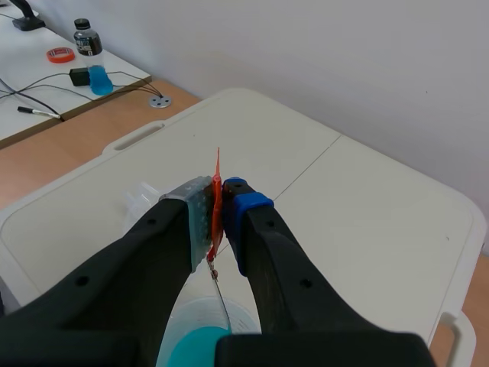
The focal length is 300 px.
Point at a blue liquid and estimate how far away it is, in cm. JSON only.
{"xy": [200, 353], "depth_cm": 29.0}
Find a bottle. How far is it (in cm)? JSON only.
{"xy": [87, 37], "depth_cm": 86.3}
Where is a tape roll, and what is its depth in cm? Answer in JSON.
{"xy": [62, 56], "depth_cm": 113.3}
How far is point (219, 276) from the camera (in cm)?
37.5
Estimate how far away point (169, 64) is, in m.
1.029
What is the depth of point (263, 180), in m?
0.492
